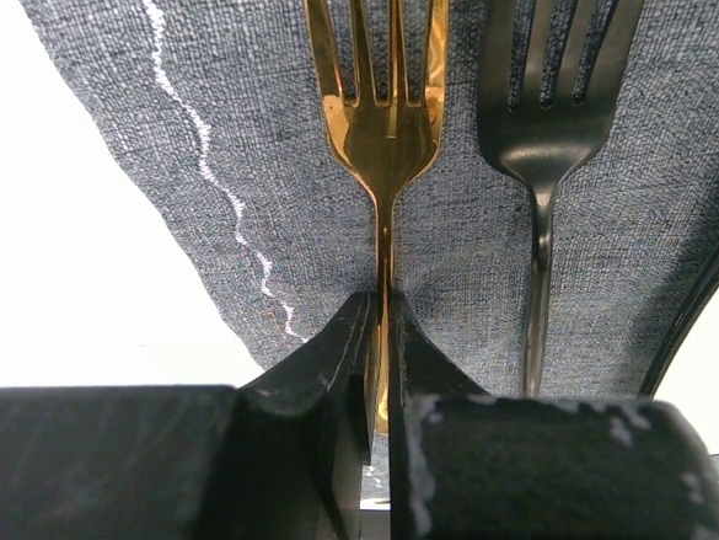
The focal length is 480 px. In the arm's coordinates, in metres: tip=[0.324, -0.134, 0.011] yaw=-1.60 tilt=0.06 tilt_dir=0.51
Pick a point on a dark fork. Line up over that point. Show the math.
Dark fork: at (536, 143)
Where the gripper would land: (383, 301)
Error right in the image ≈ 0.034 m
Error up in the image ≈ 0.063 m
Image right, in the arm's axes = (cos(yaw), sin(yaw)) = (cos(-1.60), sin(-1.60)) = (-0.029, -1.000)
Image up, in the arm's axes = (-sin(yaw), cos(yaw)) = (1.000, -0.029)
Move = error right × image right + error up × image up = 0.034 × (-0.029, -1.000) + 0.063 × (1.000, -0.029) = (0.062, -0.036) m
Goal = tip + move = (0.324, -0.134) + (0.062, -0.036) = (0.386, -0.170) m
Distance to move = √(0.062² + (-0.036)²) = 0.072 m
Lined up before the move (within 0.02 m)? 0.072 ≥ 0.02, so no
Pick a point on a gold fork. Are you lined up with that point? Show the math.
Gold fork: at (384, 139)
Where the gripper would land: (383, 301)
Error right in the image ≈ 0.003 m
Error up in the image ≈ 0.063 m
Image right, in the arm's axes = (cos(yaw), sin(yaw)) = (cos(-1.60), sin(-1.60)) = (-0.029, -1.000)
Image up, in the arm's axes = (-sin(yaw), cos(yaw)) = (1.000, -0.029)
Move = error right × image right + error up × image up = 0.003 × (-0.029, -1.000) + 0.063 × (1.000, -0.029) = (0.063, -0.005) m
Goal = tip + move = (0.324, -0.134) + (0.063, -0.005) = (0.387, -0.139) m
Distance to move = √(0.063² + (-0.005)²) = 0.063 m
Lined up (within 0.02 m)? 0.063 ≥ 0.02, so no
